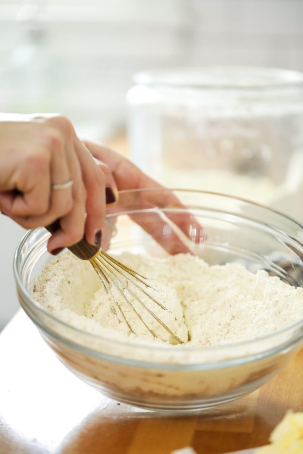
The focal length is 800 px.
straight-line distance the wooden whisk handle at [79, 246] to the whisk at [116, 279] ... 0.07 m
